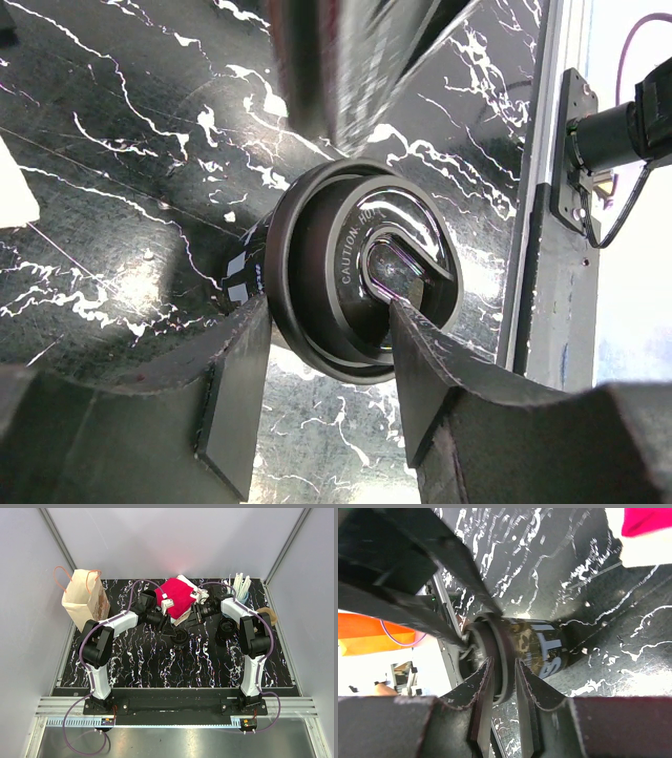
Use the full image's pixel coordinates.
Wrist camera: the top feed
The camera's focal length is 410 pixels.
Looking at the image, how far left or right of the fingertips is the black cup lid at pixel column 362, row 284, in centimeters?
right: 1.1 cm

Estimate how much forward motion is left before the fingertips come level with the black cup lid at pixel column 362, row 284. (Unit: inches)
0.2 in

